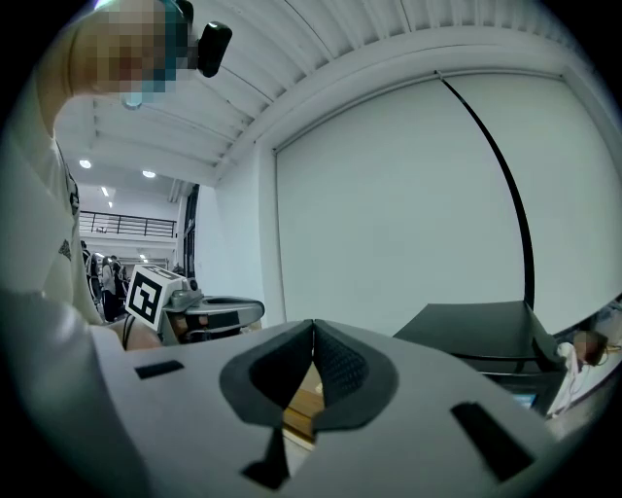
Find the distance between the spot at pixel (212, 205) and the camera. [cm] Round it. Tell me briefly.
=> The camera is separated from the spot at pixel (212, 205) by 203cm.
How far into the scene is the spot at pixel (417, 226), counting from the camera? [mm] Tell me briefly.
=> The estimated depth of the spot at pixel (417, 226) from the camera is 737mm.
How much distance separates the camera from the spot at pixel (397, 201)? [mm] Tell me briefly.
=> The camera is separated from the spot at pixel (397, 201) by 803mm.
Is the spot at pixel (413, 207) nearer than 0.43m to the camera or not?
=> no
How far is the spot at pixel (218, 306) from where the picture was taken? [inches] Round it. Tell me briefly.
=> From where the picture was taken, the spot at pixel (218, 306) is about 7in away.
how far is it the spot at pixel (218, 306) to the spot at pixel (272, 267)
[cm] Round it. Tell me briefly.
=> The straight-line distance between the spot at pixel (218, 306) and the spot at pixel (272, 267) is 110cm.
